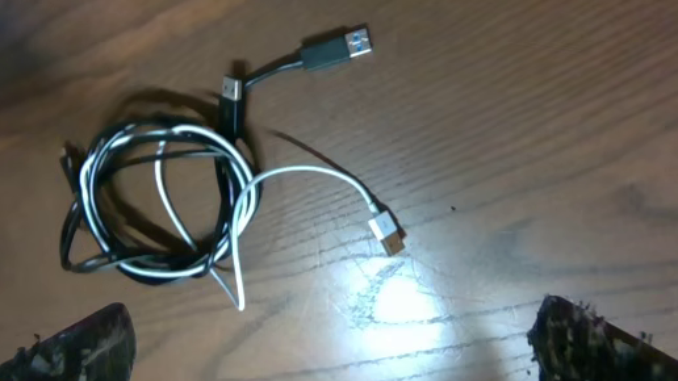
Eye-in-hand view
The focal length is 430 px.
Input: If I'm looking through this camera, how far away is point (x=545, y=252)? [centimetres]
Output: 25.6 centimetres
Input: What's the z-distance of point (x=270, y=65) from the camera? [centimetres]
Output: 25.3 centimetres
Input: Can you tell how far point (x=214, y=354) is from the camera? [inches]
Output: 12.7 inches
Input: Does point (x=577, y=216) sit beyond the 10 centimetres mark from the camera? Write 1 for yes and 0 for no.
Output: 1
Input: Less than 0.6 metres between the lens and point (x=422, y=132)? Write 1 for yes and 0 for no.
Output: 1
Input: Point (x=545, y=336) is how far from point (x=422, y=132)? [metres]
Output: 0.173 metres
